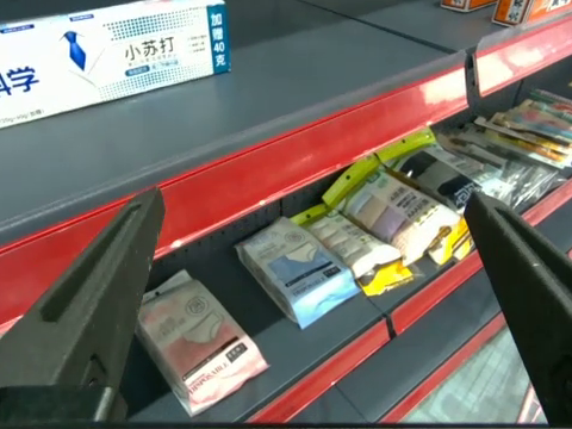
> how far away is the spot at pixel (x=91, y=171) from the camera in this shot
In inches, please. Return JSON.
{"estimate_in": 9.0}
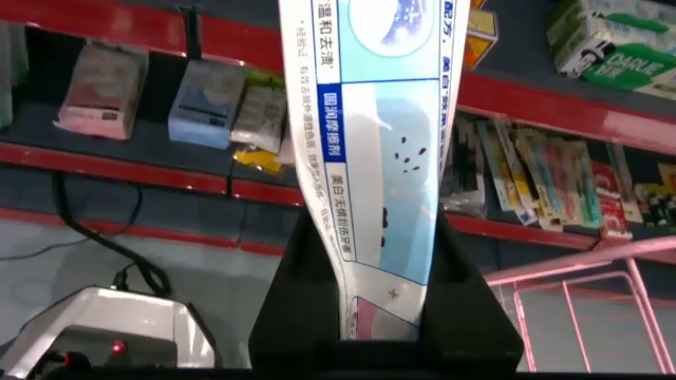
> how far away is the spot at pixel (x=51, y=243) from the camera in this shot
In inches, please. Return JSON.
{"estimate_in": 42.7}
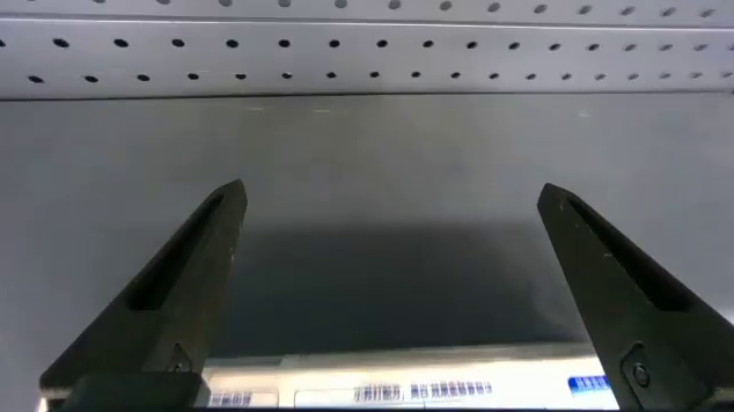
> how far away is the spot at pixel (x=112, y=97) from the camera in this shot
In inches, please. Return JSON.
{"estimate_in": 8.6}
